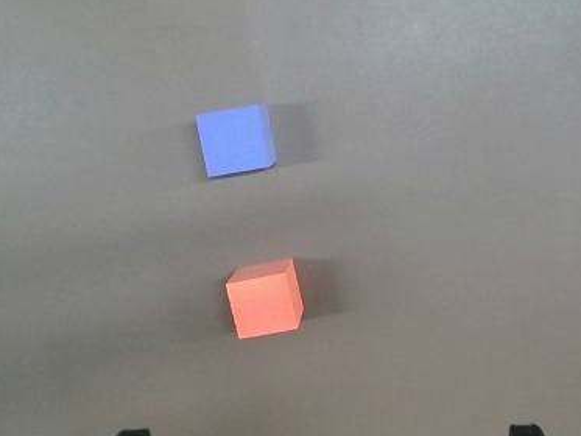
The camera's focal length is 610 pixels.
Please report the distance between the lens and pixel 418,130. 61.7cm from the camera.
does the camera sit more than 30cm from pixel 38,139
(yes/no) yes
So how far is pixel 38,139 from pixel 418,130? Best guess: 39.8cm.
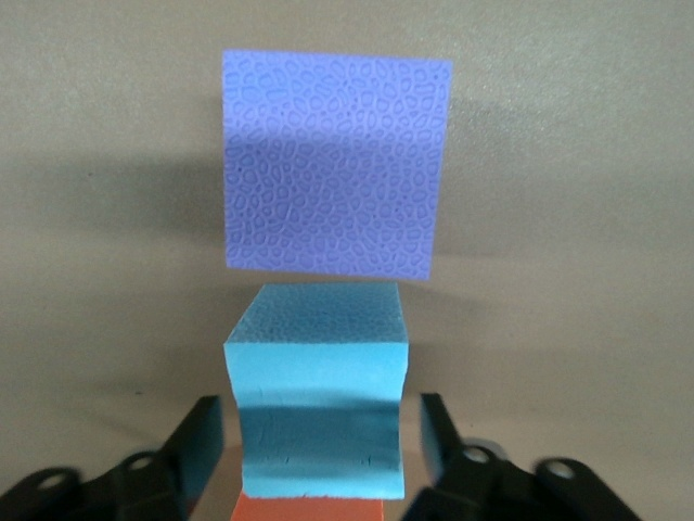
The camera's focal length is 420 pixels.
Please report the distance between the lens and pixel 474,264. 17.7cm from the camera.
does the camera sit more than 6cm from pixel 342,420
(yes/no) yes
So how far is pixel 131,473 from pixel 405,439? Best guess: 13.1cm.
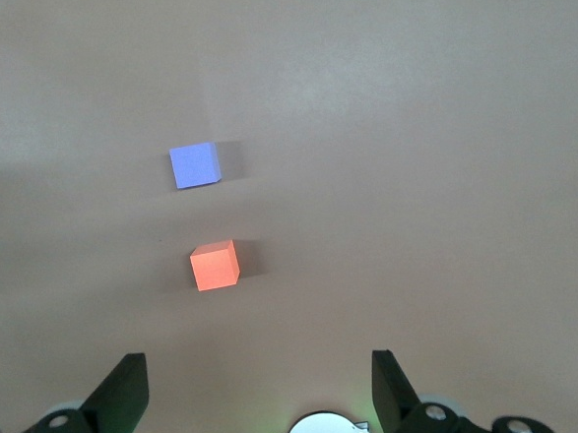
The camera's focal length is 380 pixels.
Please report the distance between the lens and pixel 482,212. 65.4cm from the camera.
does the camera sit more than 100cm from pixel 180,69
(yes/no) no
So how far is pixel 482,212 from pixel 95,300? Best guess: 69.7cm.
